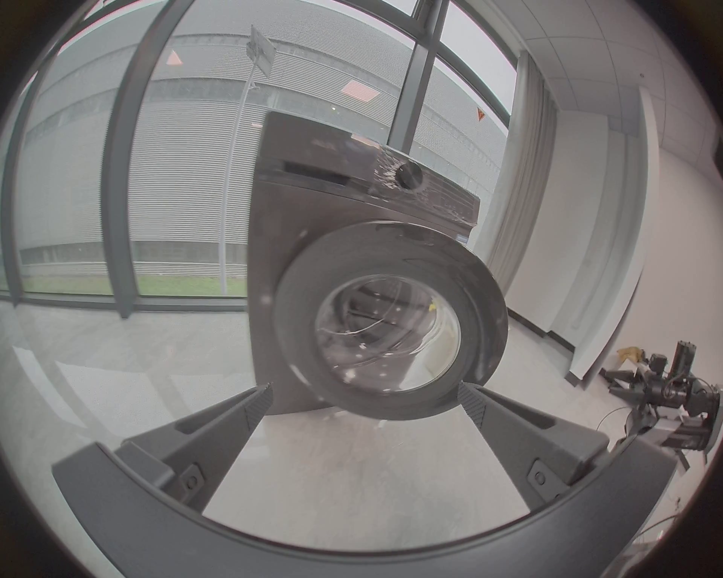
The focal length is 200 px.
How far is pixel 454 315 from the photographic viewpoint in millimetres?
342

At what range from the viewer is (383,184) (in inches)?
14.01

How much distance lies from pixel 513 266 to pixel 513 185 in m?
1.040

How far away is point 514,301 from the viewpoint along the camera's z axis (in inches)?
84.30

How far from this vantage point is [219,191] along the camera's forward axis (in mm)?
783

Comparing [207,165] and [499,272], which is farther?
[499,272]

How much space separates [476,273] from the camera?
0.932 feet

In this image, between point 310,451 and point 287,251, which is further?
point 310,451

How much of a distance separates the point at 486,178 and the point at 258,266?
1.854m

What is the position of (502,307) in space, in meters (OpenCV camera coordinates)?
(0.240, 0.033, 0.286)

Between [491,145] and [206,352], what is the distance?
243.6 centimetres

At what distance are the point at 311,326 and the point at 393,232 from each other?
25.4 cm

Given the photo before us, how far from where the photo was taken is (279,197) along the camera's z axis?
0.302 meters

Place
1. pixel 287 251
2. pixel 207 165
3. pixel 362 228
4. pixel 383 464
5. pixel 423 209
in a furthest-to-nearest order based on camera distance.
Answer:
pixel 207 165
pixel 383 464
pixel 423 209
pixel 287 251
pixel 362 228

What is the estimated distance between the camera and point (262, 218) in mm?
308

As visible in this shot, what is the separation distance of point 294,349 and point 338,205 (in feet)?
1.049

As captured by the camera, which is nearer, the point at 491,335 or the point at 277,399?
the point at 491,335

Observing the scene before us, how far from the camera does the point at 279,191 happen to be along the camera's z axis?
0.975 ft

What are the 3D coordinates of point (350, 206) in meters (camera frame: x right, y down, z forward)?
(-0.020, -0.157, 0.360)

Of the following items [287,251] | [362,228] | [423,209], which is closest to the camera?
[362,228]

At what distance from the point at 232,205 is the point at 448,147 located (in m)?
1.381

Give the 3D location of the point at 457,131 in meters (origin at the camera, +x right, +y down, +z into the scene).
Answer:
(0.676, -1.095, 1.053)

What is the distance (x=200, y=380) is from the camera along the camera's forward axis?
1.919ft
